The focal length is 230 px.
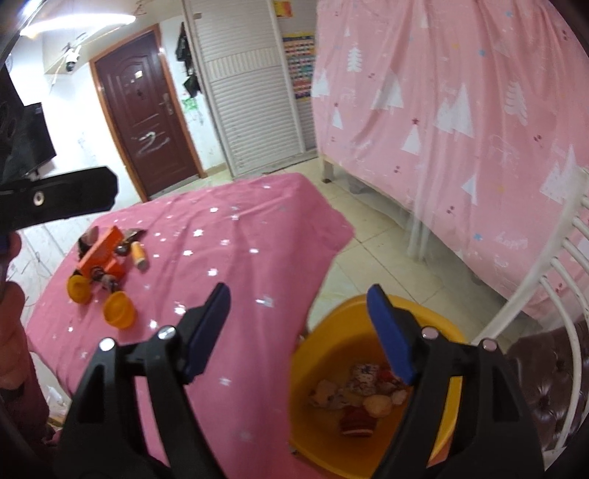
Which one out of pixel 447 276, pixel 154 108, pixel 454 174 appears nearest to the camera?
pixel 454 174

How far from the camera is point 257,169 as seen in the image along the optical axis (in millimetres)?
2132

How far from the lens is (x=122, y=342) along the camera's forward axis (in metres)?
0.157

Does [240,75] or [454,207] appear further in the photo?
[240,75]

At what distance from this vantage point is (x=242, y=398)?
0.119 meters

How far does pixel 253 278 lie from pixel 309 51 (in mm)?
2289

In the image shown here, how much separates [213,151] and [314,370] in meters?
2.591

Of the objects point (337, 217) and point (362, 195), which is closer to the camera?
point (337, 217)

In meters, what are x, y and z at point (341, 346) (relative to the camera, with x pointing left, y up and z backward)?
(-0.069, -0.186, -0.334)

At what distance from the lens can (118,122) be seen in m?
1.718

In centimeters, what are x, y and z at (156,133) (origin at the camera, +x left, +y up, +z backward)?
(161.5, 112.6, -202.1)

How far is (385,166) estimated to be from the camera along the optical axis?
3.568 feet

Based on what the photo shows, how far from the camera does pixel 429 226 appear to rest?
35.07 inches

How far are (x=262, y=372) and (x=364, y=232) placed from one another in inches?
48.97

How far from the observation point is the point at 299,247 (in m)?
0.241

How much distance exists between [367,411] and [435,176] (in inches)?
34.73

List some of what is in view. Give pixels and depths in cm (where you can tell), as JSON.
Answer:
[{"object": "brown door", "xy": [144, 122], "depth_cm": 188.3}, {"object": "orange box", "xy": [101, 254]}, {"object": "white chair", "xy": [552, 265]}, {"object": "pink sheet", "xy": [459, 110], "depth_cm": 60.9}, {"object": "yellow bin", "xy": [344, 335], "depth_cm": 31.5}, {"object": "pink tablecloth", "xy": [228, 258], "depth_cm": 23.0}]

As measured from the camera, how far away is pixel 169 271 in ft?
0.755
